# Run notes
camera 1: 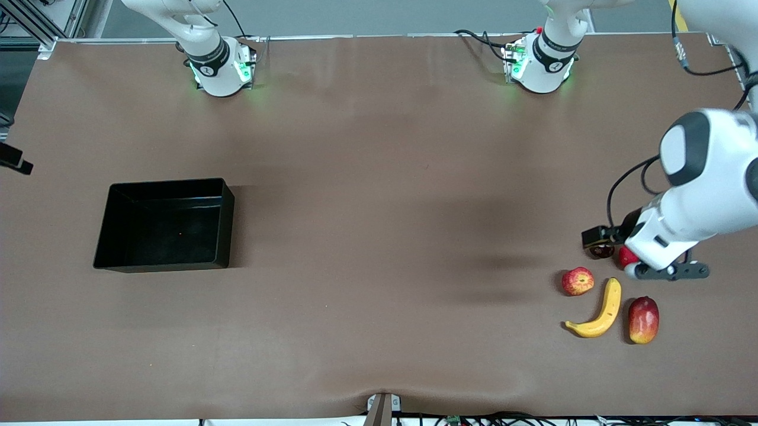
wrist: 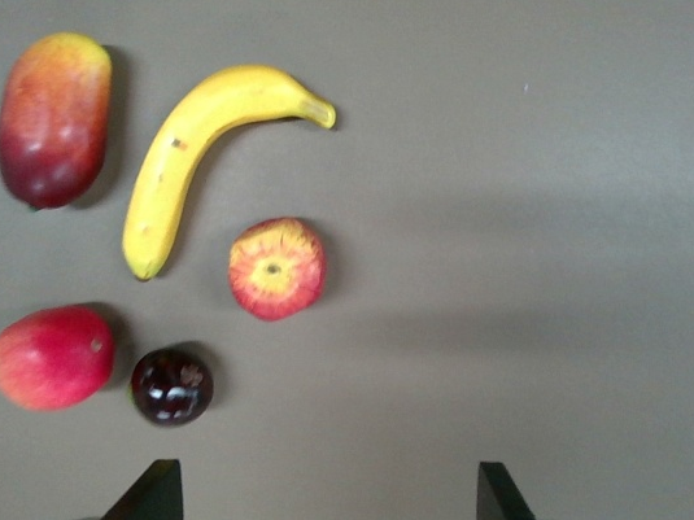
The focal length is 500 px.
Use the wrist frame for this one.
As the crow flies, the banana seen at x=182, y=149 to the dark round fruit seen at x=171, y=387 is 0.170 m.
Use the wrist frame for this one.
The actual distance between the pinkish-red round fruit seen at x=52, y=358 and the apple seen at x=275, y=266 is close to 0.169 m.
